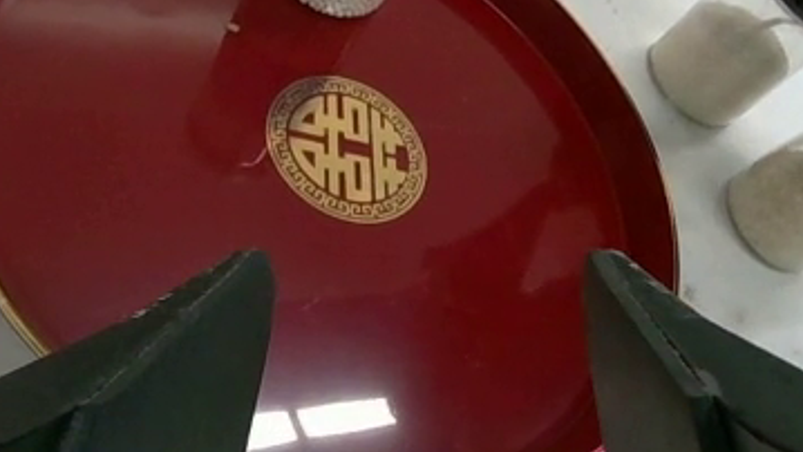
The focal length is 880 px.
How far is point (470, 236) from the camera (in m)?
0.362
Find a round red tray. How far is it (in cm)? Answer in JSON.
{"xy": [146, 115], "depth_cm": 31.5}
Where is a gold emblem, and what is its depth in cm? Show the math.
Location: (345, 148)
Edge pixels: (286, 88), (407, 209)
Size in pixels = √((407 − 286)² + (209 − 88)²) = 171 px
True size ≈ 6.9 cm
Depth = focal length × true size ÷ size in pixels = 880 × 6.9 ÷ 171 = 35.5 cm
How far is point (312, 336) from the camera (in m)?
0.301
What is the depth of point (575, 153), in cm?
42.3
